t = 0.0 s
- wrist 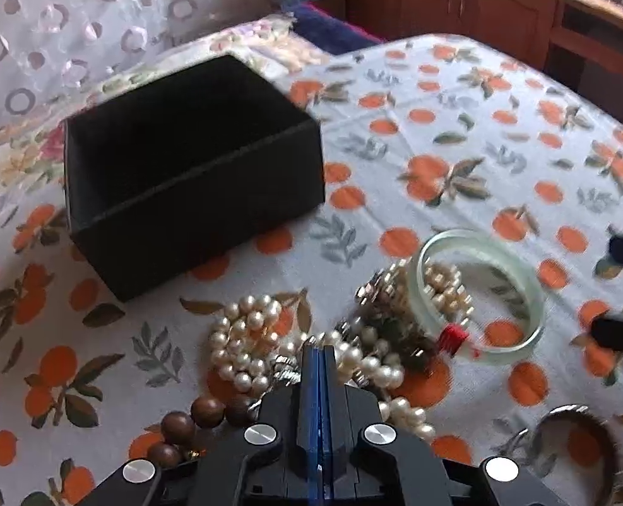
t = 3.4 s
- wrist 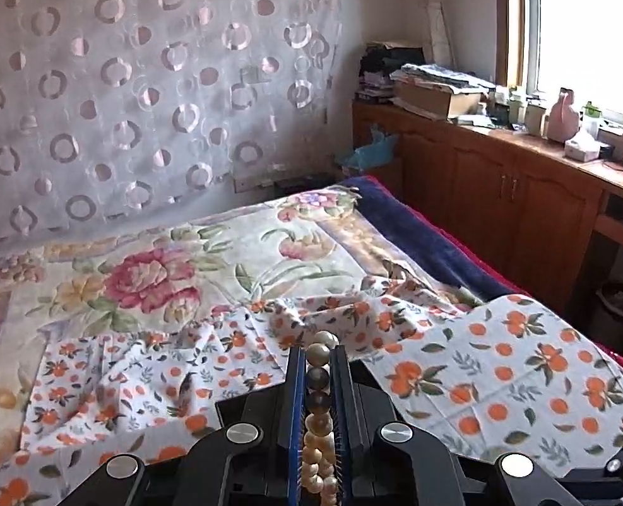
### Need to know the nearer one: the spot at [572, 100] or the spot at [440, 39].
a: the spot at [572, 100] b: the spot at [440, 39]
a: the spot at [572, 100]

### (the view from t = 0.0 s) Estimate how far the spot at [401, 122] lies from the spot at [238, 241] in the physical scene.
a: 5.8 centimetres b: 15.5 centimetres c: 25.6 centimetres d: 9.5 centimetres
b: 15.5 centimetres

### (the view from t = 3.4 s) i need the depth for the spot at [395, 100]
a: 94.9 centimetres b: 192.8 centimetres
b: 192.8 centimetres

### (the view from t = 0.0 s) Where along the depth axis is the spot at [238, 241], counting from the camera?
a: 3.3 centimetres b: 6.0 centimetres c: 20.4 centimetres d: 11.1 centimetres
c: 20.4 centimetres

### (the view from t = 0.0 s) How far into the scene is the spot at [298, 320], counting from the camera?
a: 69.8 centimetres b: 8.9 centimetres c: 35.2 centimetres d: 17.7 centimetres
d: 17.7 centimetres

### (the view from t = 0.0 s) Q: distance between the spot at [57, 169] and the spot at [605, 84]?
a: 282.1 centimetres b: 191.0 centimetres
b: 191.0 centimetres

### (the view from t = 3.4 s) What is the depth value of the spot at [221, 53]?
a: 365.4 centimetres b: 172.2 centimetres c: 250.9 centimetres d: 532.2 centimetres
b: 172.2 centimetres

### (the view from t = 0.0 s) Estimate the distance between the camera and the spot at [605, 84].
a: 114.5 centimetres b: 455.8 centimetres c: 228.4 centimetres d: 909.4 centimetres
a: 114.5 centimetres

